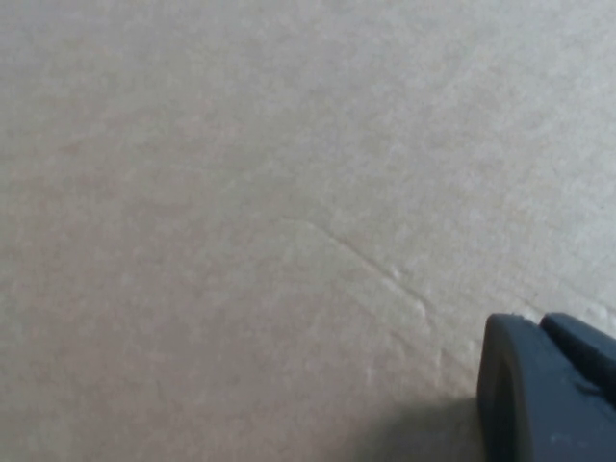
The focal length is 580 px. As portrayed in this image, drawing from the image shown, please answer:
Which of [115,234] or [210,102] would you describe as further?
[210,102]

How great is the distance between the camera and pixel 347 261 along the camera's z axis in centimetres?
15.4

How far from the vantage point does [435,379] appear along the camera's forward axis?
13.5 cm

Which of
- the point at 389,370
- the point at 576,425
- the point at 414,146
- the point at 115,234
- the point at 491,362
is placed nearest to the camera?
the point at 576,425

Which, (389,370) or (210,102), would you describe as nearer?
(389,370)

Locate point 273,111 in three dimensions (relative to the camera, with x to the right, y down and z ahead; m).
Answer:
(-0.009, -0.042, 0.190)

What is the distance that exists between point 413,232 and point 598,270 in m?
0.049

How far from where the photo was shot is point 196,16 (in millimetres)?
221

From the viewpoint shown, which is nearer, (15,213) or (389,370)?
(389,370)

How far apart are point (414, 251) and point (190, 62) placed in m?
0.106

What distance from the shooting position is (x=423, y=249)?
0.157m

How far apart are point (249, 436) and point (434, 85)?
0.134 m

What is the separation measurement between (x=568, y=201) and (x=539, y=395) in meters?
0.102

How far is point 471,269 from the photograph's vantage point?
15.4 cm

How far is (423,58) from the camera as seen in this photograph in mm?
210

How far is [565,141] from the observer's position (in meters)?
0.185

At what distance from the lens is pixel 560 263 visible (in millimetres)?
156

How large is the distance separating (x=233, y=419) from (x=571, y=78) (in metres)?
0.164

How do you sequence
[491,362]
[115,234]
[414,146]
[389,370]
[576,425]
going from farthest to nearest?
[414,146], [115,234], [389,370], [491,362], [576,425]

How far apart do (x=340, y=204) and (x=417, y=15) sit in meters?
0.102

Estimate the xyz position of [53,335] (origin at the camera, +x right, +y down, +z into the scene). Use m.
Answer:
(-0.059, 0.023, 0.139)

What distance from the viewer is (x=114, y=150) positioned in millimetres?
177

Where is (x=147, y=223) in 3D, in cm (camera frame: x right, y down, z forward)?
(-4.2, -0.4, 16.0)
